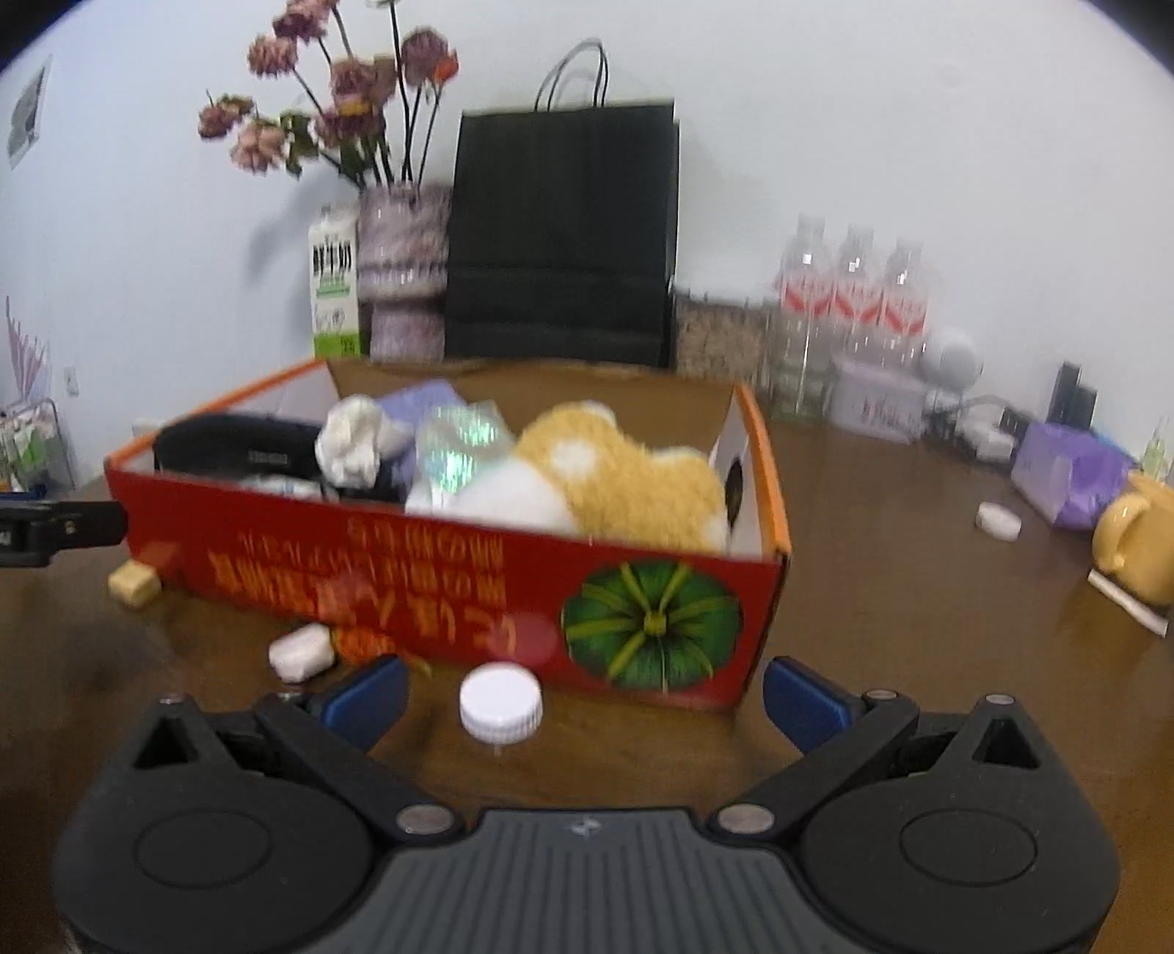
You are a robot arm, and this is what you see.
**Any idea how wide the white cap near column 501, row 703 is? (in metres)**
0.030m

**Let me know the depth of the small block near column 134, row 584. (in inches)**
8.5in

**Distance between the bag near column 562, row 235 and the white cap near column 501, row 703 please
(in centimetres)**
51.7cm

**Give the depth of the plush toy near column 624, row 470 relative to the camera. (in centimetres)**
22.6cm

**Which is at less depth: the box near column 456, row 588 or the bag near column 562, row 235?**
The box

